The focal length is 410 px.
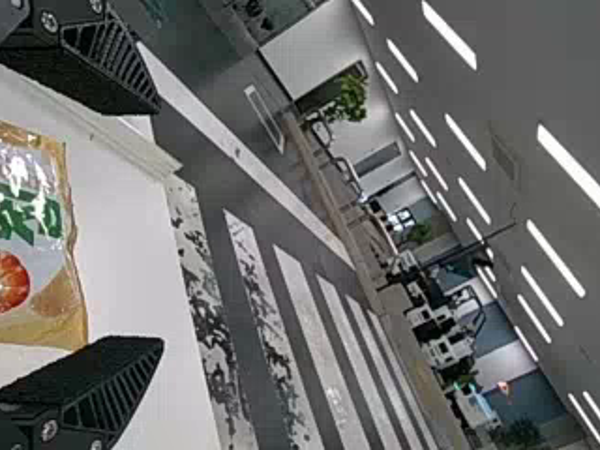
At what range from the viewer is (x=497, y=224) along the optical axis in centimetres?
803.9

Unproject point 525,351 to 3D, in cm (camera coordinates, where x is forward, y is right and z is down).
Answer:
(1225.3, 693.1, 389.1)

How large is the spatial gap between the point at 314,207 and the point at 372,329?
201.3cm

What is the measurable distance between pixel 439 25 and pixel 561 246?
3.29m

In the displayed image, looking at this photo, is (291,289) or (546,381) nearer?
(291,289)

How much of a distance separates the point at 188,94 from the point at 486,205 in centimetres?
646.4

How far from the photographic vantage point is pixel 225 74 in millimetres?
5512

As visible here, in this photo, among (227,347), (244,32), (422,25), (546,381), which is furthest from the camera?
(546,381)

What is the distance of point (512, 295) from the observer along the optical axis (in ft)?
33.51

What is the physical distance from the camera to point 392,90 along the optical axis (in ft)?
33.46

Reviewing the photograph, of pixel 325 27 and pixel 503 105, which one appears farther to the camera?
pixel 325 27

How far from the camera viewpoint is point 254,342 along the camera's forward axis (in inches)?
91.82

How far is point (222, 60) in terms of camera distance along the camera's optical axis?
5.88 meters

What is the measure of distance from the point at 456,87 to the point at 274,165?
299.5cm

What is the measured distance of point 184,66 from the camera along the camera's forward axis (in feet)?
12.99

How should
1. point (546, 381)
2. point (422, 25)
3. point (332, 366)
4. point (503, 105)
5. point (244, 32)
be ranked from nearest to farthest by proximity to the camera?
1. point (332, 366)
2. point (503, 105)
3. point (422, 25)
4. point (244, 32)
5. point (546, 381)

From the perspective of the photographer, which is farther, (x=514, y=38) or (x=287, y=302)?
(x=514, y=38)

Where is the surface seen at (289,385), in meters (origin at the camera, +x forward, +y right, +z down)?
(2.438, -0.061, 0.961)

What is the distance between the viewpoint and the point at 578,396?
915.9 centimetres

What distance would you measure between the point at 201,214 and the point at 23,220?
2350 mm

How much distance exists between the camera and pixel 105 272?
451 millimetres

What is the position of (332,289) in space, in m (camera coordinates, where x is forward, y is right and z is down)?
(4.630, 0.375, 0.737)

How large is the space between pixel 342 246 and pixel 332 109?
338.4cm
